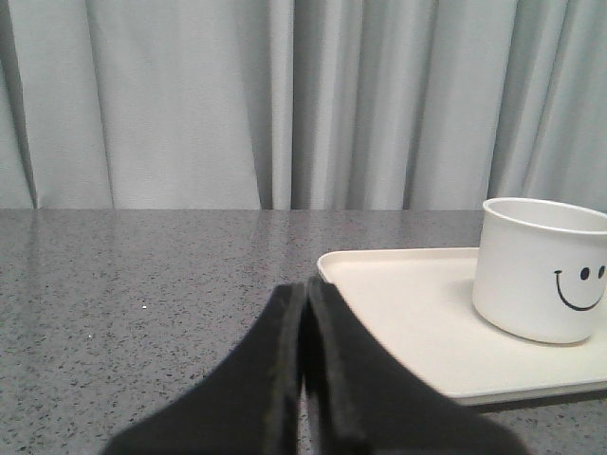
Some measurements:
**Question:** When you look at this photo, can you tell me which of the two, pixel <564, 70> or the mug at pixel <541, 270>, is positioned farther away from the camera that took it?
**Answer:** Pixel <564, 70>

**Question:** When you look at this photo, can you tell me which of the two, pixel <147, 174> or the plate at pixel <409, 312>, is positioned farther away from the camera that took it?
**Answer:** Pixel <147, 174>

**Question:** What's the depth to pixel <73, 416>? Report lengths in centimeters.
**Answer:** 24.1 centimeters

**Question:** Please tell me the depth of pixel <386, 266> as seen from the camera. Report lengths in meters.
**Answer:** 0.457 meters

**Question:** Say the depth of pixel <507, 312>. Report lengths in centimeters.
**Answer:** 33.8 centimeters

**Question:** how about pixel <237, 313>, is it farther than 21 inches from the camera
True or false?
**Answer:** False

